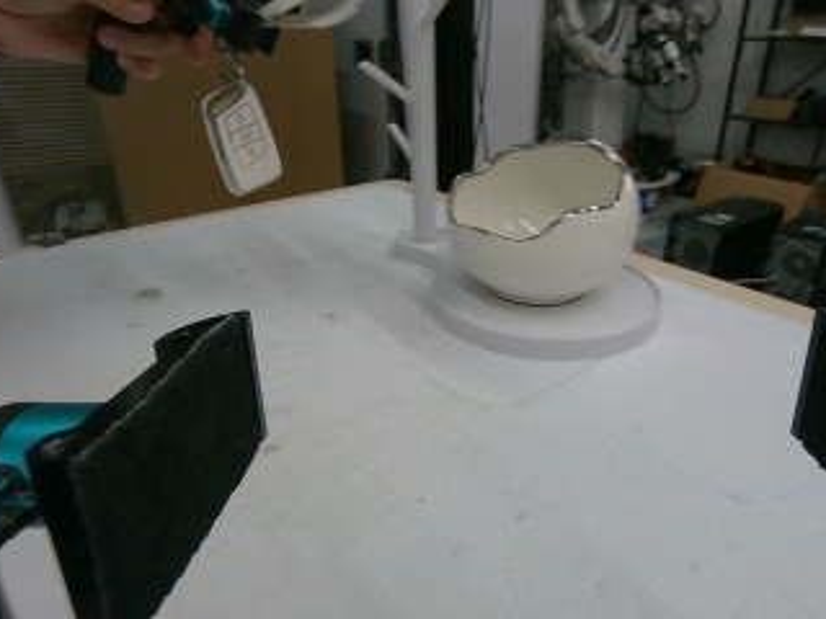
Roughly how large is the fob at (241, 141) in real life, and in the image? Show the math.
Actual span ≈ 5.9 cm
Edges: (222, 89), (258, 186)
Span in pixels = √((258 − 222)² + (186 − 89)²) = 103 px
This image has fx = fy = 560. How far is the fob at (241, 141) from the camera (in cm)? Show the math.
Distance from the camera = focal length × actual span / span in pixels = 560 × 5.9 / 103 = 32.1 cm
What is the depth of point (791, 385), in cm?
32.9
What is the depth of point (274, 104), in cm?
167.1
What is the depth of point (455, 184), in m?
0.410
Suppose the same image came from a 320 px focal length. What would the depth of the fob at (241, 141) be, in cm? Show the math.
Distance from the camera = focal length × actual span / span in pixels = 320 × 5.9 / 103 = 18.3 cm
